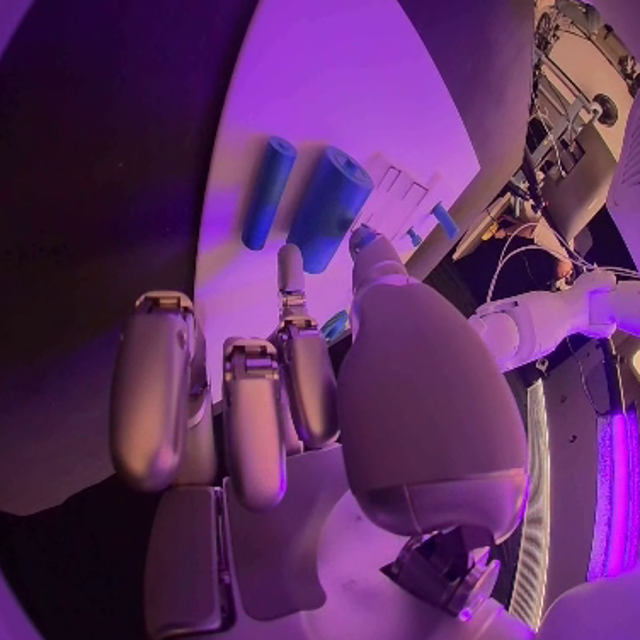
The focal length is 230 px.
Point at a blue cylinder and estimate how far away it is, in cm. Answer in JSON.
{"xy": [278, 160], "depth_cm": 8.9}
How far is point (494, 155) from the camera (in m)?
0.315
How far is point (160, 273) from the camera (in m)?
0.104
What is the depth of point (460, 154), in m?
0.227
